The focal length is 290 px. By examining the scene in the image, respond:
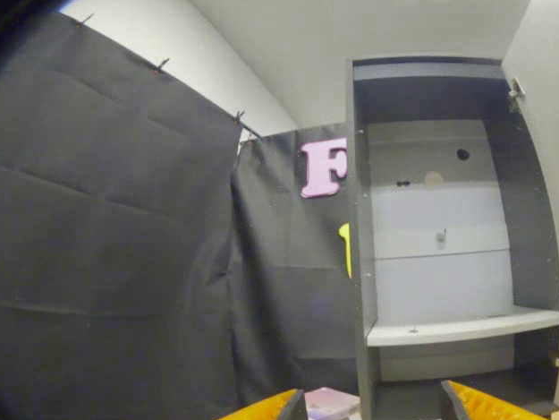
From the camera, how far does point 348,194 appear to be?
1.555 feet

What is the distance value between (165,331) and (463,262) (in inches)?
39.19

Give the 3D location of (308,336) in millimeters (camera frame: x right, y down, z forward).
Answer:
(86, 541, 990)

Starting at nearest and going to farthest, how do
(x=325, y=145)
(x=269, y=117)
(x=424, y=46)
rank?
(x=325, y=145)
(x=424, y=46)
(x=269, y=117)

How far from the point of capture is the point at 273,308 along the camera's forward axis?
1079 mm

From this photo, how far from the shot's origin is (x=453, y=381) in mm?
489

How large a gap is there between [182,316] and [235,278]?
311mm

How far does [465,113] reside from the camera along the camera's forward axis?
0.69 meters

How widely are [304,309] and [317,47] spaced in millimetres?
2461

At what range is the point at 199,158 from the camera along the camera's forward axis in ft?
4.18

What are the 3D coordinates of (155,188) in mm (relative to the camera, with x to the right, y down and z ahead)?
(-489, -103, 1038)

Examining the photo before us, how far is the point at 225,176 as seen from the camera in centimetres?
138.6

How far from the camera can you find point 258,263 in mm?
1174

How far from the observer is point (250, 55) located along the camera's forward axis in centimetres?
248.4

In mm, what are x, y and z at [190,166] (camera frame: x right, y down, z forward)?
(-402, -221, 1212)

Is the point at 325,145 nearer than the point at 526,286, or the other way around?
the point at 526,286

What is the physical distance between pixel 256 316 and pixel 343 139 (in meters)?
1.02

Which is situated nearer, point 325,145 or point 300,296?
point 300,296

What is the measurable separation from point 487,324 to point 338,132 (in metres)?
1.26

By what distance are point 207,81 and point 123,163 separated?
148.5 centimetres

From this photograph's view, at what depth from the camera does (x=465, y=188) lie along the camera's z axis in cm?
67.7

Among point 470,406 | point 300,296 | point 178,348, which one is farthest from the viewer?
point 300,296

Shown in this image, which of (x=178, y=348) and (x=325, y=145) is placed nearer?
(x=178, y=348)
